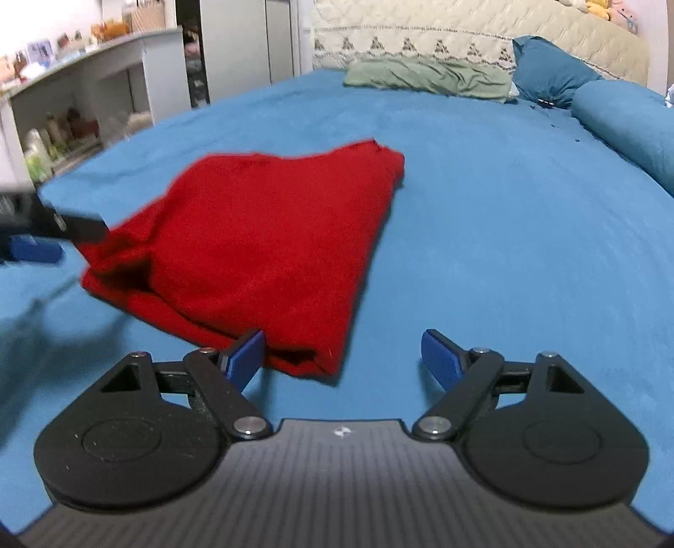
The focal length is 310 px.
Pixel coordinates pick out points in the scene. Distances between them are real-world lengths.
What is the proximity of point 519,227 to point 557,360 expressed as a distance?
0.700 feet

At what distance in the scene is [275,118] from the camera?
1.834ft

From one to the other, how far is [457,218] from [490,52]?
1309mm

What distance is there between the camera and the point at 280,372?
0.466ft

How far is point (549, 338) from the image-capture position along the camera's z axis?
0.149m

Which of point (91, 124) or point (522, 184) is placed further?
point (91, 124)

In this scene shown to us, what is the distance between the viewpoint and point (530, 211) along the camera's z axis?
0.937 ft

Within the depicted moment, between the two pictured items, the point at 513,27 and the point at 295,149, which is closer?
the point at 295,149

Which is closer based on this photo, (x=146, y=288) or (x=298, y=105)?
(x=146, y=288)

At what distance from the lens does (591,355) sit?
0.136 metres

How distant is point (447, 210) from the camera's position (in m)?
0.266

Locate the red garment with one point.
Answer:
(261, 235)

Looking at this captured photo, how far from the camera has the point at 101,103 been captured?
0.745 metres

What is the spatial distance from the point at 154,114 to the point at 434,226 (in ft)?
3.076

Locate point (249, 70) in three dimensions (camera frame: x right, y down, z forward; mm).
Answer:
(-418, -891, 1167)

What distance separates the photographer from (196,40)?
814 mm

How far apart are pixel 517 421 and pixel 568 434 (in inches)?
0.50

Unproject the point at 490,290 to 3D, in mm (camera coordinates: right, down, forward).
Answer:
(96, 15, 184)
